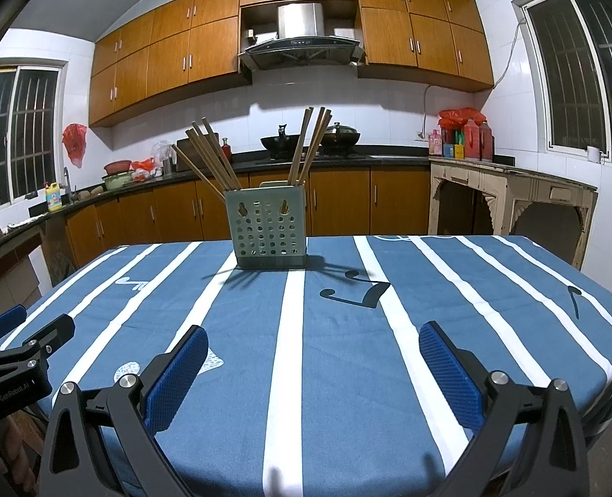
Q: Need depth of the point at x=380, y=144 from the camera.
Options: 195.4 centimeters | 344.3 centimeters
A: 195.4 centimeters
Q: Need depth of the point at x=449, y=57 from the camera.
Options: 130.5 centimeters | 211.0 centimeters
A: 130.5 centimeters
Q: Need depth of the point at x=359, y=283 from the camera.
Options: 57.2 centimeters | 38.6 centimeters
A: 38.6 centimeters
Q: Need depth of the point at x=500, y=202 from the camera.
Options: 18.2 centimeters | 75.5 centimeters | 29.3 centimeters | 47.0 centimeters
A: 75.5 centimeters
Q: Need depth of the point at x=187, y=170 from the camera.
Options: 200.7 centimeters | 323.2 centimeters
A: 200.7 centimeters
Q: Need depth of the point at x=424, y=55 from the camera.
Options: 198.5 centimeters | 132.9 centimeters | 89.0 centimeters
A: 132.9 centimeters
